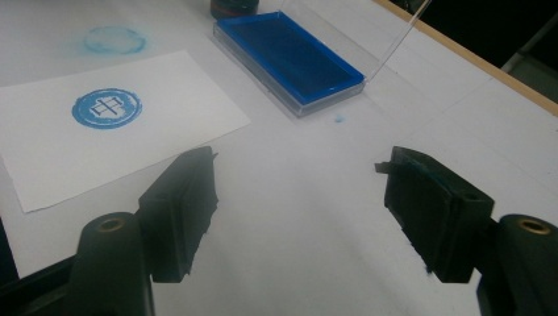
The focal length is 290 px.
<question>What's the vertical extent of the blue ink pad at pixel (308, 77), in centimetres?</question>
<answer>1.6</answer>
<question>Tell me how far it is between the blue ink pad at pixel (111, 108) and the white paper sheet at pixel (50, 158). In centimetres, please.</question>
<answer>5.2</answer>
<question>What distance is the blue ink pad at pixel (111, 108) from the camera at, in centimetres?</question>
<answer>20.2</answer>
